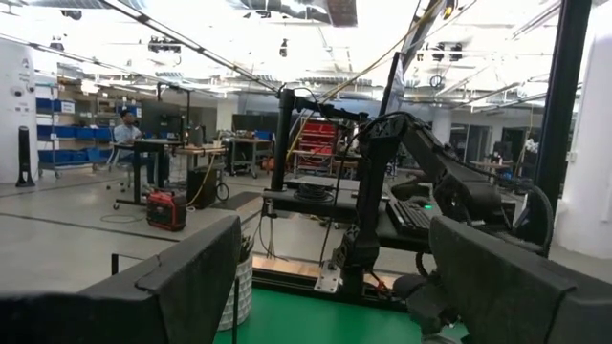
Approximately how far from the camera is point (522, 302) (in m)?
0.067

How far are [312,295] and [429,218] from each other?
686 mm

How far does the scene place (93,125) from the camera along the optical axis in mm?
5405

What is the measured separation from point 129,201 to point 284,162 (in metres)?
4.260

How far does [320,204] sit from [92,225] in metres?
3.602

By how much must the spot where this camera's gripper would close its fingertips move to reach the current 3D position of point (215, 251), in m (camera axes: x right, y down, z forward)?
(-0.035, 0.002, -0.026)

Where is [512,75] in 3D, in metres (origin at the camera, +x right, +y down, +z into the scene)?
(3.179, -1.564, 4.798)

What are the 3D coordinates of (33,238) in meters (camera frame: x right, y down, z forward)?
(-2.808, 0.649, 3.130)

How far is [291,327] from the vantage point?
2.020 ft

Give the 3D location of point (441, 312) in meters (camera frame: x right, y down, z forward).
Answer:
(0.174, 0.182, 0.404)

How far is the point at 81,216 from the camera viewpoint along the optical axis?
3903 mm

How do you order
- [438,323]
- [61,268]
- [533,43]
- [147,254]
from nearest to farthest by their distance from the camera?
[438,323]
[61,268]
[147,254]
[533,43]

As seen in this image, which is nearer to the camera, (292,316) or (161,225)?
(292,316)

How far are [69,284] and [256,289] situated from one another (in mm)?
2408

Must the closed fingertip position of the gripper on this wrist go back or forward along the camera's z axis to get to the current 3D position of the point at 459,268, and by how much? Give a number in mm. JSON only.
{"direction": "back", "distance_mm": 21}

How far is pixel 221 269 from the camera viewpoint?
8.8 cm

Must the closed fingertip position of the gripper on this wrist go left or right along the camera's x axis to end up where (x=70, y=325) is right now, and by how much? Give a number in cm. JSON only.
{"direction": "left", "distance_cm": 4.1}

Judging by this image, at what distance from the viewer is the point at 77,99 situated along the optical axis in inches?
209.93

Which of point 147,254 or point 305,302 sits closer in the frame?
point 305,302

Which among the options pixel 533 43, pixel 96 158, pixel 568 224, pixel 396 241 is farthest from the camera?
pixel 96 158

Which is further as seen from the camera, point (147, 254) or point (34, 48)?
point (34, 48)

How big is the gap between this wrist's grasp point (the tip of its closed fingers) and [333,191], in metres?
1.131

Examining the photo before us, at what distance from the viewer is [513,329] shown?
0.070 m

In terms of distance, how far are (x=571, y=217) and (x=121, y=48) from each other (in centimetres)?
717.6

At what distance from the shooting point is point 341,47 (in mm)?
5083

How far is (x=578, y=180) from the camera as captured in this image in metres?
3.612

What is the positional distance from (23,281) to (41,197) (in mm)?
2902
